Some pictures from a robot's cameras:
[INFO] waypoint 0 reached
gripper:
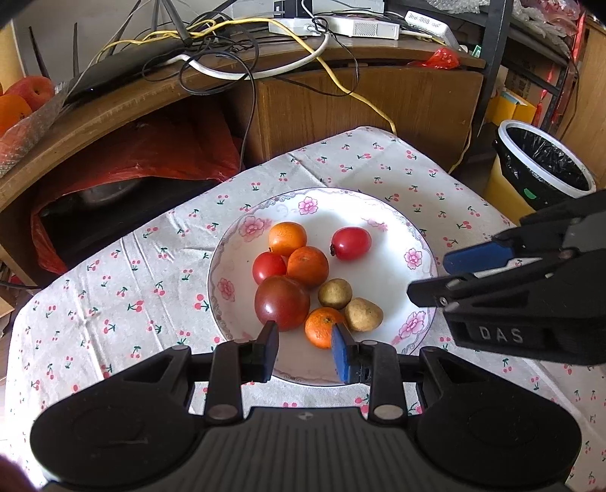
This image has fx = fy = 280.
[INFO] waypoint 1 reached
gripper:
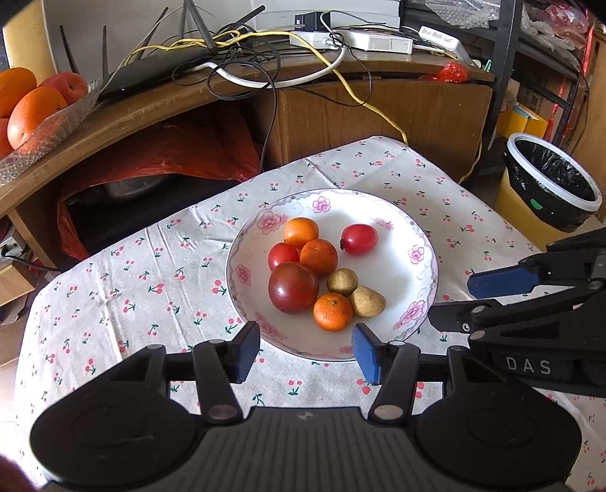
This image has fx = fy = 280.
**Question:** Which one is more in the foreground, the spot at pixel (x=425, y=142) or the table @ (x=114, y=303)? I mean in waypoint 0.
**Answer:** the table @ (x=114, y=303)

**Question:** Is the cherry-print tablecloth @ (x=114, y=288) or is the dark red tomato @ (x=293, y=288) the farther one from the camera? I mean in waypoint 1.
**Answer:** the cherry-print tablecloth

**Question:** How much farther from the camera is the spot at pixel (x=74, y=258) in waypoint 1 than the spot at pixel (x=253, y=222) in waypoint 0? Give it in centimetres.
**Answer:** 7 cm

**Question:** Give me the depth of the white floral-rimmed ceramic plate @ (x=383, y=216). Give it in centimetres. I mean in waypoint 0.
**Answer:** around 25 cm

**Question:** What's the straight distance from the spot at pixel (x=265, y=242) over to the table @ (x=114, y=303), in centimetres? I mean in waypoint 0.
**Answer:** around 16 cm

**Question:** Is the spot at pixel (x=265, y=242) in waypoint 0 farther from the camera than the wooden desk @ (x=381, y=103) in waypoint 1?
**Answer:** no

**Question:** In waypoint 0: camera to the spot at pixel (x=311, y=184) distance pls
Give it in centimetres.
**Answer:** around 31 cm

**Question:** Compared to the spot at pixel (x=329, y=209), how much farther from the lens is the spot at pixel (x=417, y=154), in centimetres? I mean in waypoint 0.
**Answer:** around 7 cm

